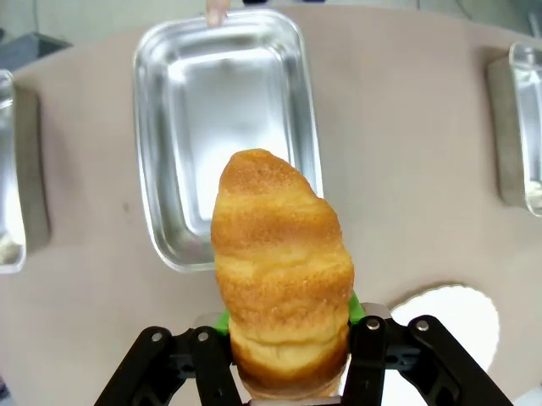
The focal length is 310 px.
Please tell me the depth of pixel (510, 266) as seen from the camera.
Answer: 29.9 cm
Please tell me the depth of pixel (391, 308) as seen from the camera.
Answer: 29.3 cm
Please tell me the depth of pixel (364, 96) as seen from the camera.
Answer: 26.3 cm
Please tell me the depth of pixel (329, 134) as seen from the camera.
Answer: 26.6 cm
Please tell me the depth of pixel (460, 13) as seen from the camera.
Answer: 108.4 cm
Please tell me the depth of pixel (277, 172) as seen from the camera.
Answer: 10.7 cm
